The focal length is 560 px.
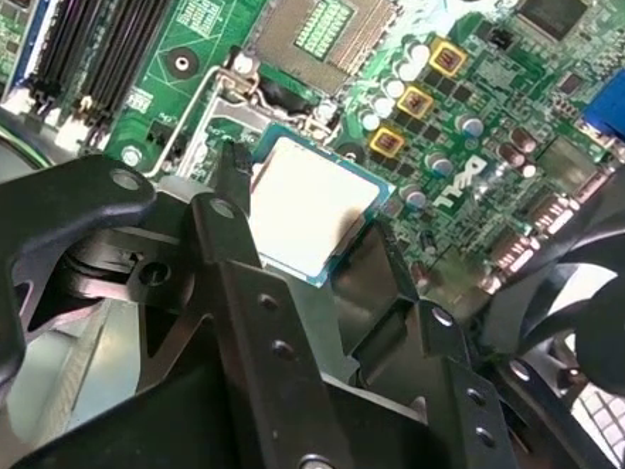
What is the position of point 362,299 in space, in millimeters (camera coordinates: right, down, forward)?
(12, 16, 142)

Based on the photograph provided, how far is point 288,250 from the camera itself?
157 mm

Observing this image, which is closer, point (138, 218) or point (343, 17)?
point (138, 218)

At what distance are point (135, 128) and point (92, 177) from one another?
12.6cm

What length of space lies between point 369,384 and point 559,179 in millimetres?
140

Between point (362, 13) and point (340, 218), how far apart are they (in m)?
0.09

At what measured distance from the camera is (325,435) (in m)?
0.07

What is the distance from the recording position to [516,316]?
0.655ft

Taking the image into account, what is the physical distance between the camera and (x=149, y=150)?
223mm

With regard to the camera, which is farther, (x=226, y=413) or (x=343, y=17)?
(x=343, y=17)

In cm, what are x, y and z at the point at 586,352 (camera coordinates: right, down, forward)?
(7.8, 3.4, 16.6)

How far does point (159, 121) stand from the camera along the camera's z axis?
8.53 inches

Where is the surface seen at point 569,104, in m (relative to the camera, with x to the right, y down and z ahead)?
(0.099, -0.050, 0.227)

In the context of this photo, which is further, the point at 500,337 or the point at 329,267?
the point at 500,337

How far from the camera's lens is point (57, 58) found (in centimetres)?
19.4

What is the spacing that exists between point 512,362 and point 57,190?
0.10m

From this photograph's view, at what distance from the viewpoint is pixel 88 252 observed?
0.10 meters

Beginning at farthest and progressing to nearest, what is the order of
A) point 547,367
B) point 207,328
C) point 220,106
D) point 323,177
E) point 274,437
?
1. point 220,106
2. point 547,367
3. point 323,177
4. point 207,328
5. point 274,437

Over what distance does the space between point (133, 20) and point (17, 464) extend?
174 millimetres

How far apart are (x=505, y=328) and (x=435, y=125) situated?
3.25 inches

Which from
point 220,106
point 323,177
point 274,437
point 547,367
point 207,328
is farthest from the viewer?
point 220,106

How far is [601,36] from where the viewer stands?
214 millimetres

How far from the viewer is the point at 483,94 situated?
0.731ft
